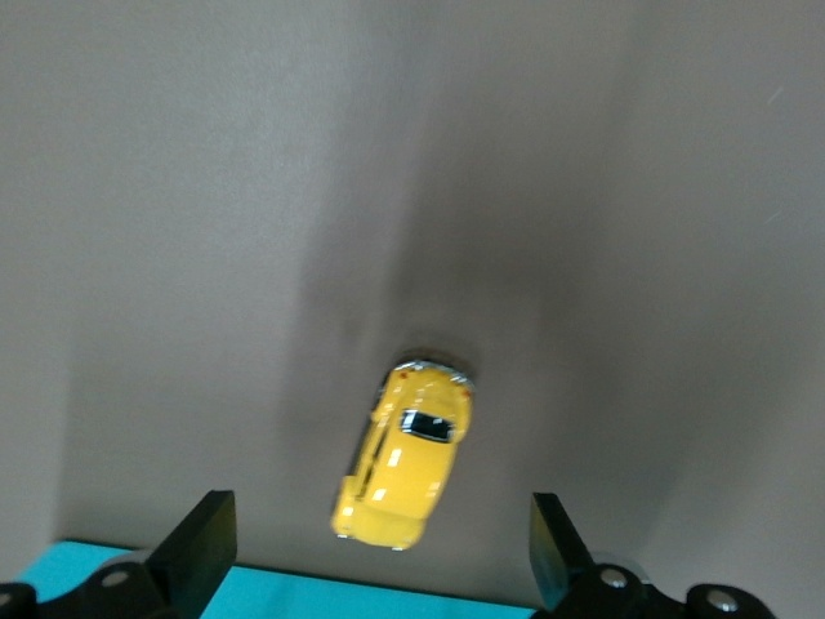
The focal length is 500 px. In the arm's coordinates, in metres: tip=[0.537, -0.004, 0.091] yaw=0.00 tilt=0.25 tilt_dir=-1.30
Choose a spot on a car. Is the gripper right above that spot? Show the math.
Car: pixel (406, 457)
Going straight down, the gripper lands at: (383, 390)
Error right in the picture ≈ 0.010 m
Error up in the picture ≈ -0.023 m
Picture right, in the arm's axes = (cos(yaw), sin(yaw)) = (cos(0.00), sin(0.00)) = (1.000, 0.000)
Picture up, in the arm's axes = (-sin(yaw), cos(yaw)) = (0.000, 1.000)
Move = error right * picture right + error up * picture up = 0.010 * (1.000, 0.000) + (-0.023) * (0.000, 1.000) = (0.010, -0.023) m
Target = tip + move = (0.537, -0.004) + (0.010, -0.023) = (0.547, -0.027) m
Length of the move = sqrt(0.010^2 + (-0.023)^2) = 0.025 m
Lined up (within 0.02 m)? 0.025 >= 0.02, so no
